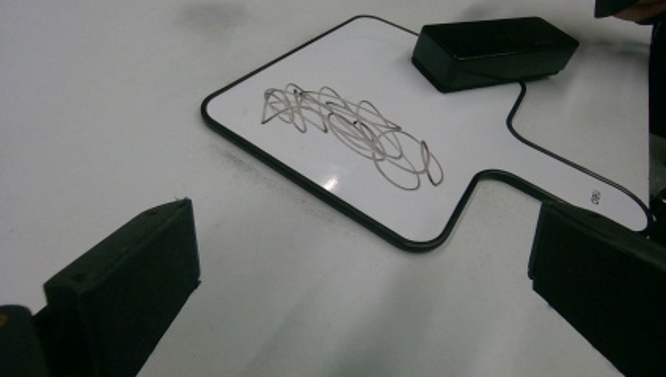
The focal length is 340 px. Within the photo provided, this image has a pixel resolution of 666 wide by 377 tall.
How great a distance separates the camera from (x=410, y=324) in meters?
0.142

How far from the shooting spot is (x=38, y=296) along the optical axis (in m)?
0.131

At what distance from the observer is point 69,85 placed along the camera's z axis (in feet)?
0.695

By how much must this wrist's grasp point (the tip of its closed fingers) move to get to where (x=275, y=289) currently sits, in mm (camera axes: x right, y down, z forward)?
(-34, 35, 31)

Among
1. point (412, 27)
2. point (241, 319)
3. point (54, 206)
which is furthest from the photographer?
point (412, 27)

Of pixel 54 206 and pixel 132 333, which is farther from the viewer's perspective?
pixel 54 206

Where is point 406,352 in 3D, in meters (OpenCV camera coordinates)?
(0.029, 0.065, 0.134)

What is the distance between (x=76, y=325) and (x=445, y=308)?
5.26 inches

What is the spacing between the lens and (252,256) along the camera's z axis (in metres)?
0.153

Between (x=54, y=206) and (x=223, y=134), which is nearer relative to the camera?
(x=54, y=206)

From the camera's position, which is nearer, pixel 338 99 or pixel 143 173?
pixel 143 173

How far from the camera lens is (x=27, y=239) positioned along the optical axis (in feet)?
0.477

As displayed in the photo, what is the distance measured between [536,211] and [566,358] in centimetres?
7.8

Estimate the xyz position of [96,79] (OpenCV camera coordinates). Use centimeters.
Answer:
(-15.3, -7.1, 21.8)

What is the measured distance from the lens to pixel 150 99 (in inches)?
8.35

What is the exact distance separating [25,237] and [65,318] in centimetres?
12.9

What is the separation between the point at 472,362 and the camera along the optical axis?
0.443 feet

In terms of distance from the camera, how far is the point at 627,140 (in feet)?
0.803

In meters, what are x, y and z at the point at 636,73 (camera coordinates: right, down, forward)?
(0.283, -0.108, 0.315)

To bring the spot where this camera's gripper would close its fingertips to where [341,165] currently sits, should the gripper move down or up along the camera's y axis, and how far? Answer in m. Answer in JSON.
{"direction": "up", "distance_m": 0.020}

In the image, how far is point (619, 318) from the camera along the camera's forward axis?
0.211ft

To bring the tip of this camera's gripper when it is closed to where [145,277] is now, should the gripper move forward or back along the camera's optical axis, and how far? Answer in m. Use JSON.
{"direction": "back", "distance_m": 0.045}

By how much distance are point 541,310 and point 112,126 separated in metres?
0.241

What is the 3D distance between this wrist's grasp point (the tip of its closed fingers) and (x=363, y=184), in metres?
0.070

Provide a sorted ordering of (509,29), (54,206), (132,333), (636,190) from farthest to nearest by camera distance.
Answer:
(509,29)
(636,190)
(54,206)
(132,333)

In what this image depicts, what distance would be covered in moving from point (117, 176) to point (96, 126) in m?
0.043

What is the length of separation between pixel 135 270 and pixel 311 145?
0.459ft
